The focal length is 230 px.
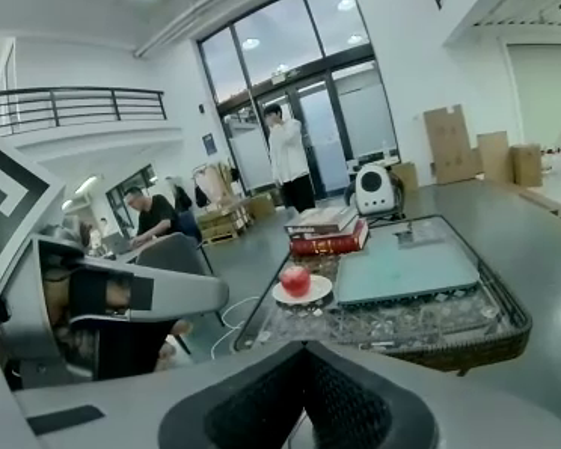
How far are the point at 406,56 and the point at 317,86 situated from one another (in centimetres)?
172.8

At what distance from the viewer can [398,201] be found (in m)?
1.716

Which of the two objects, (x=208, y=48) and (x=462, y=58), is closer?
(x=462, y=58)

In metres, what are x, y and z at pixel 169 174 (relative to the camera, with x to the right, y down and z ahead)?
(-2.730, -1.240, 5.337)

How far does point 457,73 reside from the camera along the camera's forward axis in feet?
9.032

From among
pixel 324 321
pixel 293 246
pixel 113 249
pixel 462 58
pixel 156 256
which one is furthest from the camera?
pixel 462 58

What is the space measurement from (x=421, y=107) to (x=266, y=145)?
9.976 feet

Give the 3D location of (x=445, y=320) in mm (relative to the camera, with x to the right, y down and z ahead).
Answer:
(311, 183, 349)

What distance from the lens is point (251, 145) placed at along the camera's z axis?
476.5 centimetres

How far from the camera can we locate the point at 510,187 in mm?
2343

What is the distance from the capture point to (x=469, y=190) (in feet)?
8.785

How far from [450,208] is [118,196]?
7.735 meters

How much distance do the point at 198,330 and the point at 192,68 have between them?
5312mm

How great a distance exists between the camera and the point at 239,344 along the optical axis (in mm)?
491

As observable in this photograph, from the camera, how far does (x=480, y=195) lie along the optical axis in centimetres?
240.6

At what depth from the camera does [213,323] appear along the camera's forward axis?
1706 mm

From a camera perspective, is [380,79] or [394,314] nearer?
[394,314]

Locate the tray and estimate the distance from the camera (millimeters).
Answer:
(423, 330), 349 millimeters
